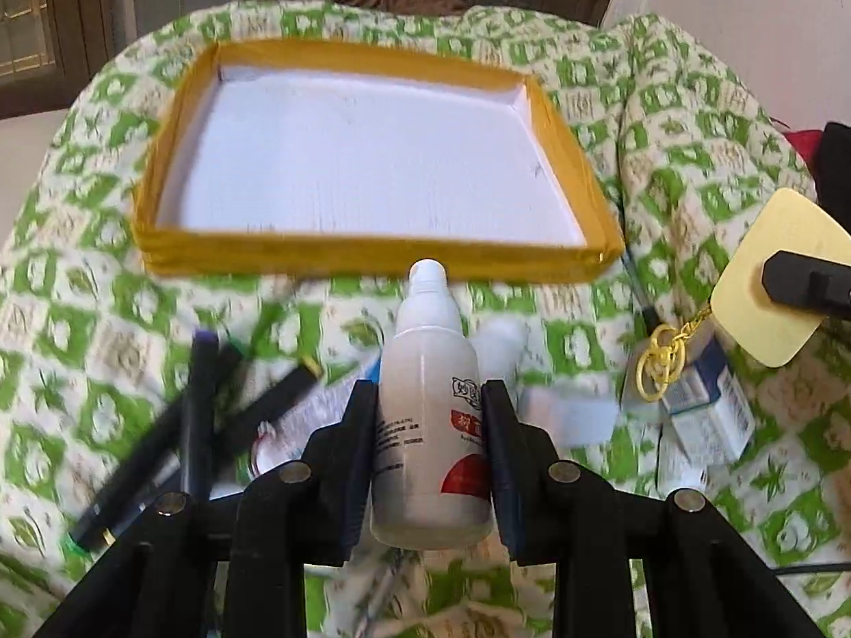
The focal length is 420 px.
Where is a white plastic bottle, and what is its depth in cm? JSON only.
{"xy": [429, 383], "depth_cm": 10.7}
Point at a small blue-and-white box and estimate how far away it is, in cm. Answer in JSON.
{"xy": [709, 403], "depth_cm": 17.8}
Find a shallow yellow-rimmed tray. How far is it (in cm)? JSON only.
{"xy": [381, 256], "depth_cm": 23.3}
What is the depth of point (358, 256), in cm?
23.0
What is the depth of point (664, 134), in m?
0.31
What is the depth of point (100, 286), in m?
0.19
